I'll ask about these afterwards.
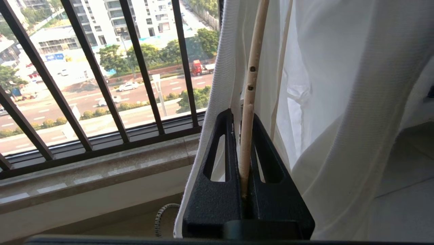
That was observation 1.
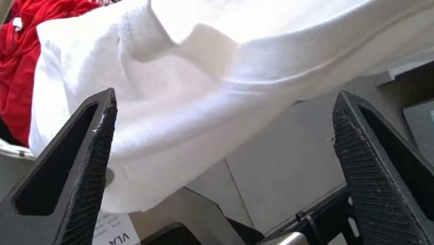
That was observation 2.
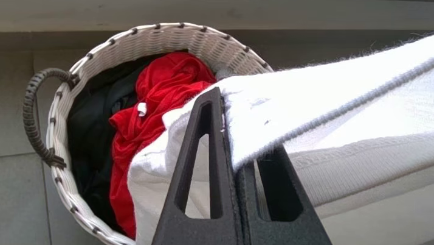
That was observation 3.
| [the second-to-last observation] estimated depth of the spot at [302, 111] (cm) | 153.6 |
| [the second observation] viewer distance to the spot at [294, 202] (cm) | 142.0 |
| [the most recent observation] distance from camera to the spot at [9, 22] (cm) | 87.3 |
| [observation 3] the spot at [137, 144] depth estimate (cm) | 61.0 |
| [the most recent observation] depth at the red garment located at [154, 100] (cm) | 64.4 |
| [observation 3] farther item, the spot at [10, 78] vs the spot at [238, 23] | spot at [238, 23] |
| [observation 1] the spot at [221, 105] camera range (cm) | 12.6 |
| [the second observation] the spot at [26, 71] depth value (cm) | 59.7 |
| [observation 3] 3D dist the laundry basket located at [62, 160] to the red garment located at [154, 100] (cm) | 17.4 |
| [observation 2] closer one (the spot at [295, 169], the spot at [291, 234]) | spot at [291, 234] |
